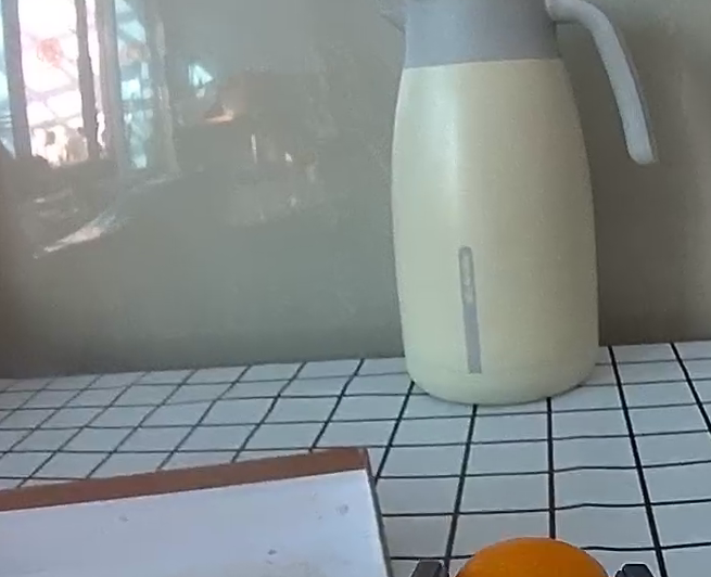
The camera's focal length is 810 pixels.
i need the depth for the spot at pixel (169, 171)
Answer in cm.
Around 68.0 cm.
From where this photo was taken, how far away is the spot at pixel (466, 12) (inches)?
Approximately 18.5 in.
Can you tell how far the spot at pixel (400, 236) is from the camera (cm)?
Looks like 52.5 cm.
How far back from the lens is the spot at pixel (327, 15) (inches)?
Depth: 24.5 in.
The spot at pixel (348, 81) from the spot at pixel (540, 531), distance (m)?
Roughly 0.397 m in a straight line.
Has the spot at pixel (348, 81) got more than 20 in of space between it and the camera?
Yes.
